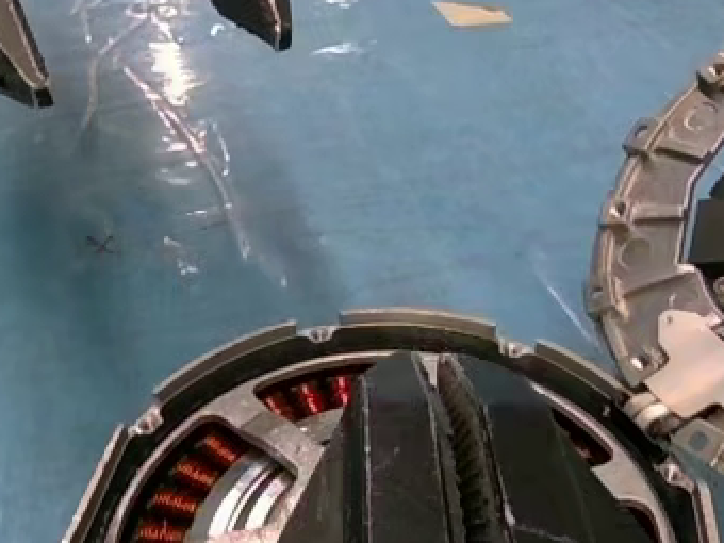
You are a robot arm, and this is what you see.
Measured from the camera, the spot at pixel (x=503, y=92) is 297 mm away.
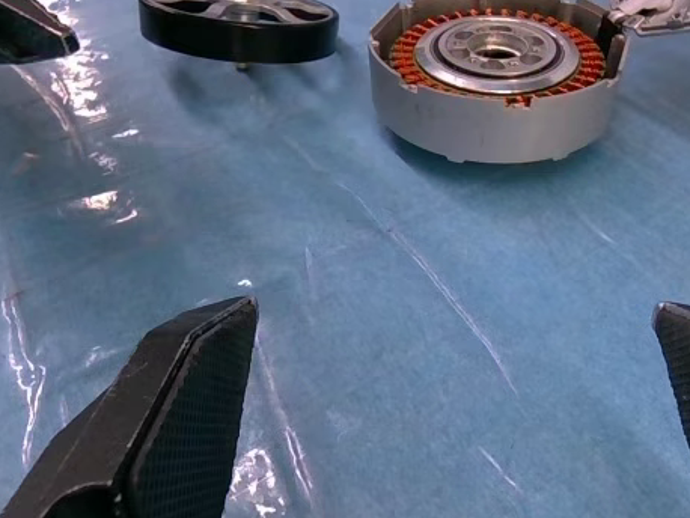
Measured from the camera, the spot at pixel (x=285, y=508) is 134 mm away.
